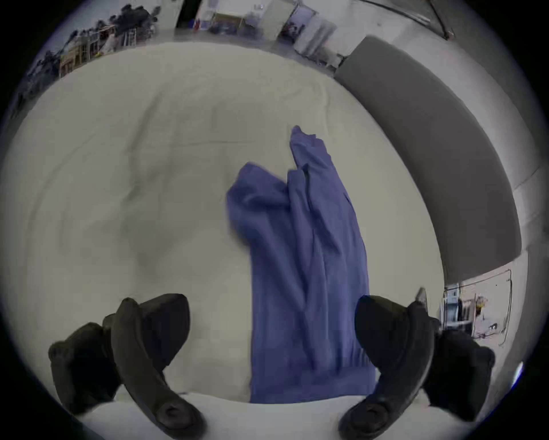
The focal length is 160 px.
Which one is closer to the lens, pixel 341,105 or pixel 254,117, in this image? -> pixel 254,117
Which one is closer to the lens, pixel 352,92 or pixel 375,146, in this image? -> pixel 375,146
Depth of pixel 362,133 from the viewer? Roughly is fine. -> 43 centimeters
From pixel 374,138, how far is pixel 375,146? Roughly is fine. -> 7 centimeters
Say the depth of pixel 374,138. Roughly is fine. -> 48 centimeters
